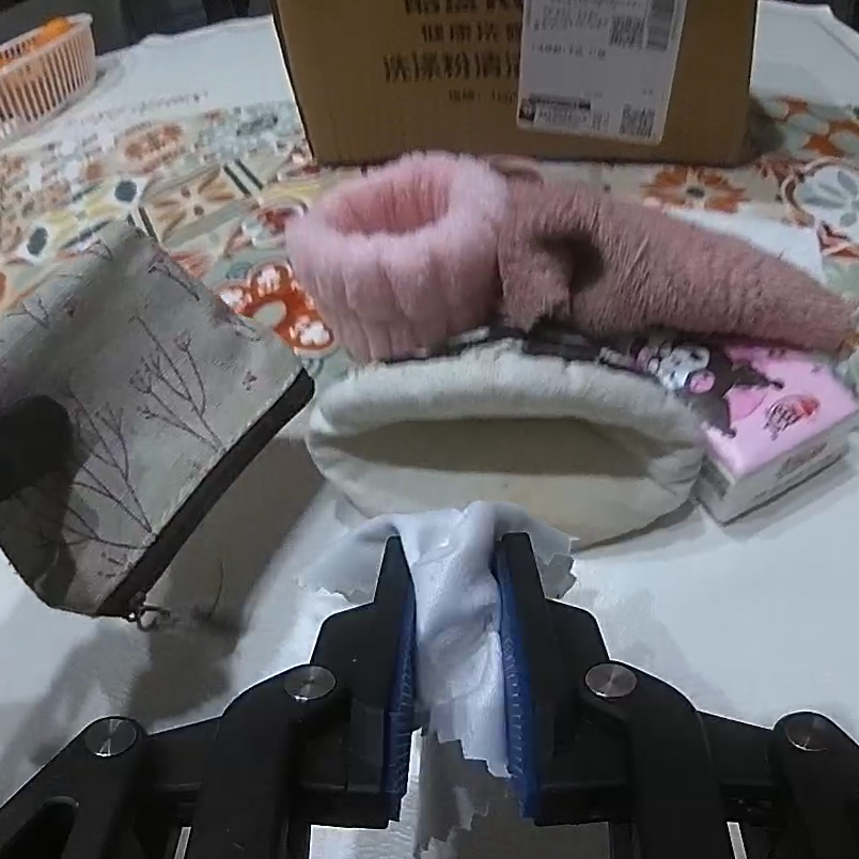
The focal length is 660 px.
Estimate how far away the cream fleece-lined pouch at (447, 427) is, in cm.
17.5
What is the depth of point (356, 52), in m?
0.29
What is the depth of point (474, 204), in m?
0.21
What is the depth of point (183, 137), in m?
0.42
